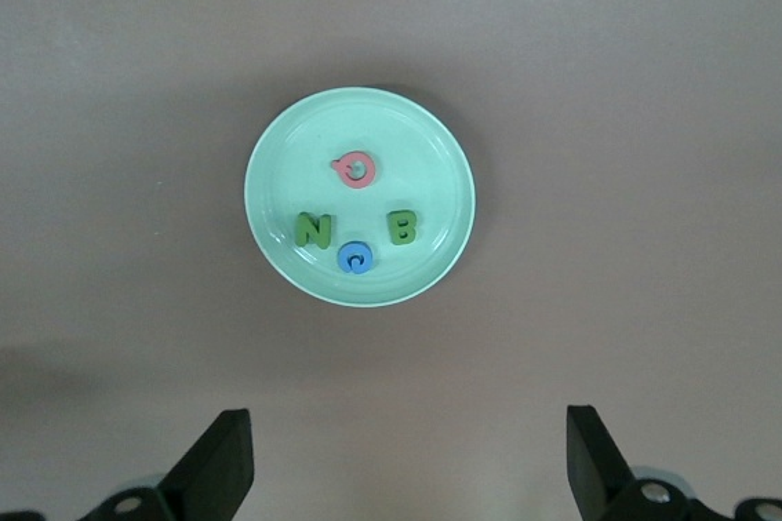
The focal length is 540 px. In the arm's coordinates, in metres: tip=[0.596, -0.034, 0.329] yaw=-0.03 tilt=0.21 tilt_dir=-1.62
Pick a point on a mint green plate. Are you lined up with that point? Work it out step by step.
Mint green plate: pixel (421, 175)
Spot straight below the gripper: (430, 173)
Error right in the image ≈ -0.007 m
Error up in the image ≈ -0.002 m
Image right, in the arm's axes = (cos(yaw), sin(yaw)) = (cos(-0.03), sin(-0.03)) = (1.000, -0.030)
Image up, in the arm's axes = (-sin(yaw), cos(yaw)) = (0.030, 1.000)
Move = error right * image right + error up * image up = -0.007 * (1.000, -0.030) + (-0.002) * (0.030, 1.000) = (-0.007, -0.002) m
New position = tip + move = (0.596, -0.034) + (-0.007, -0.002) = (0.589, -0.036) m
Length of the move = sqrt((-0.007)^2 + (-0.002)^2) = 0.007 m
Lined up (within 0.02 m)? 0.007 < 0.02, so yes
